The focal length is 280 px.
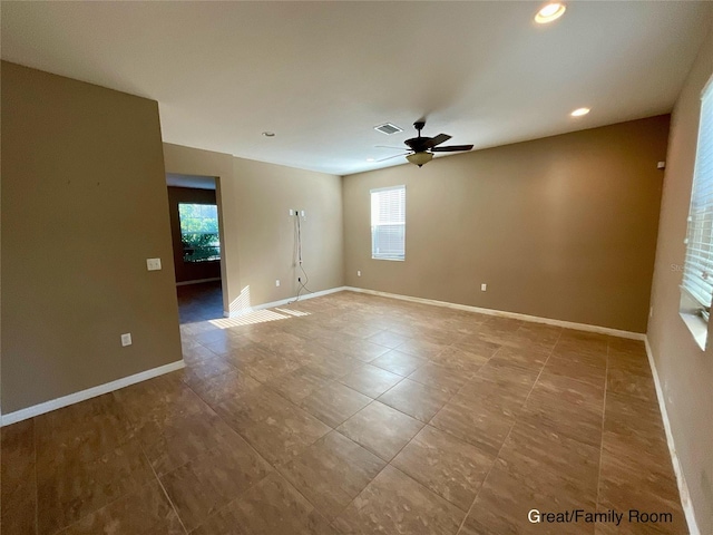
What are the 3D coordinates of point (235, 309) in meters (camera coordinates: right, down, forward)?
(-2.15, 0.74, 4.93)

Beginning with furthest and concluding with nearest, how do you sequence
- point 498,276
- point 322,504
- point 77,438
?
point 498,276
point 77,438
point 322,504

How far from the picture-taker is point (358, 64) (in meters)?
2.16

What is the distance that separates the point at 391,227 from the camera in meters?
5.98

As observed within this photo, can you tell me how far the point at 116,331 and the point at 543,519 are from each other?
351 centimetres

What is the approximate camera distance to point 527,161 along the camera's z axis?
4.18 meters

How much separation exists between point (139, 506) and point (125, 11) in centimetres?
277

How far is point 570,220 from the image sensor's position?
153 inches

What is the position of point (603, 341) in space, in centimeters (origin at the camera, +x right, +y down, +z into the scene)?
(312, 94, 351)

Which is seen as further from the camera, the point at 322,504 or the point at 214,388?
the point at 214,388

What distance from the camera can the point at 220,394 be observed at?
8.34ft

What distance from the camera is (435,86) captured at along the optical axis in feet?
8.20

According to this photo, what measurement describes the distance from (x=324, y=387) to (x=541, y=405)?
6.10ft

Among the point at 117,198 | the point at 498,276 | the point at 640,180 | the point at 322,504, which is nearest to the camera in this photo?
the point at 322,504

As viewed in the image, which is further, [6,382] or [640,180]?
[640,180]

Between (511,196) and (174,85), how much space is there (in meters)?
4.49

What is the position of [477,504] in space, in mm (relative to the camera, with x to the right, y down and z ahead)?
(643, 1260, 1479)

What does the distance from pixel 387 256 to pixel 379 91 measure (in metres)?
3.83

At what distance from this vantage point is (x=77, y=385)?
2453 mm

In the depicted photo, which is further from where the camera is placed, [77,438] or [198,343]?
[198,343]

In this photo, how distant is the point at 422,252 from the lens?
216 inches

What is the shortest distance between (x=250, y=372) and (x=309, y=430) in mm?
1159

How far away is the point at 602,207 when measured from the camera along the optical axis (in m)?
3.65
